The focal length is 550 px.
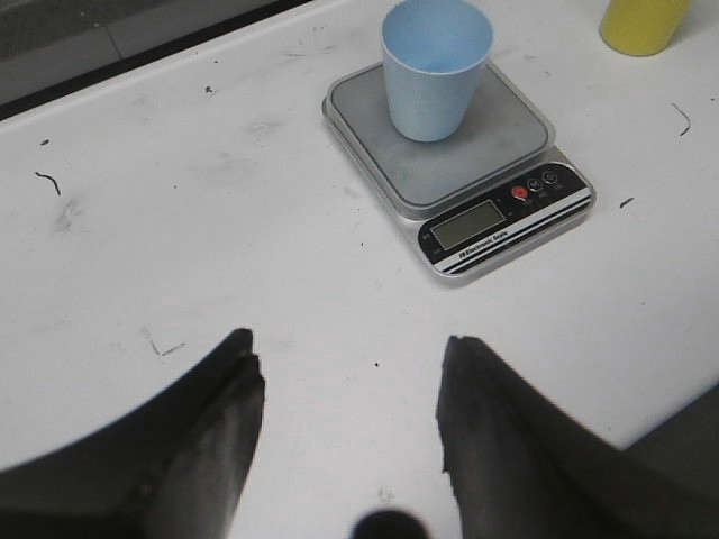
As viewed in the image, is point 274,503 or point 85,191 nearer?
point 274,503

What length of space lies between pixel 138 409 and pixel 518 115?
0.413 meters

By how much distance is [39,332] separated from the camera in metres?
0.396

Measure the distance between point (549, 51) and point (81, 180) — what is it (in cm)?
43.8

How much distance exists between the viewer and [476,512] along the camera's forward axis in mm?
100

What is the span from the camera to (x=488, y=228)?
40.9 centimetres

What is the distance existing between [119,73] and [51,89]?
0.062m

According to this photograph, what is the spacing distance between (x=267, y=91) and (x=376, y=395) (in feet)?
0.970

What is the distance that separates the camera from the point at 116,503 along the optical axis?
0.060 m

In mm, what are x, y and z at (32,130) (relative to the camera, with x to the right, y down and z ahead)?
(-289, -100, 490)

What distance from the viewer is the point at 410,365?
38.0cm

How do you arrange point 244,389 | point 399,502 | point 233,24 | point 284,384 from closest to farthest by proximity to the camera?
point 244,389
point 399,502
point 284,384
point 233,24

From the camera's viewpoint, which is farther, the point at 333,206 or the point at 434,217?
the point at 333,206

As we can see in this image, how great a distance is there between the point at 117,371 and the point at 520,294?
0.951 ft

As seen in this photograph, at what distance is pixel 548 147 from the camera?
1.402ft

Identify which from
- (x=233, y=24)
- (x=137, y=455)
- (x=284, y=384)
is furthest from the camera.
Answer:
(x=233, y=24)

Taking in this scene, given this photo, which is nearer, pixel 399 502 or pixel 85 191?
pixel 399 502

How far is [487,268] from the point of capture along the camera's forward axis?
0.413m

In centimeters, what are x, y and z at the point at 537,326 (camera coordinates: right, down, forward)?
(12.6, 5.8, 39.3)

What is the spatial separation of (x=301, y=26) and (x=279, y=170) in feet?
0.584

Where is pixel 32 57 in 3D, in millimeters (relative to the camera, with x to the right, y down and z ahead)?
(-278, -158, 470)

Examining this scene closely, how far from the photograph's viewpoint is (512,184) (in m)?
0.427

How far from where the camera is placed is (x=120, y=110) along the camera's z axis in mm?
500
